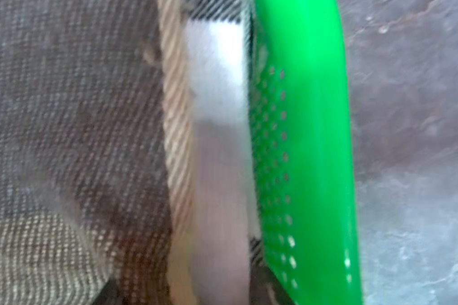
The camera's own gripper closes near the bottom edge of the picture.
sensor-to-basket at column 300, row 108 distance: 4.1 in.
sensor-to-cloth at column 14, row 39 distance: 3.5 in.
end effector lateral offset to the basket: Right by 1.5 in.
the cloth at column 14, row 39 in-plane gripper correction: Left by 2.1 in, up by 2.6 in.
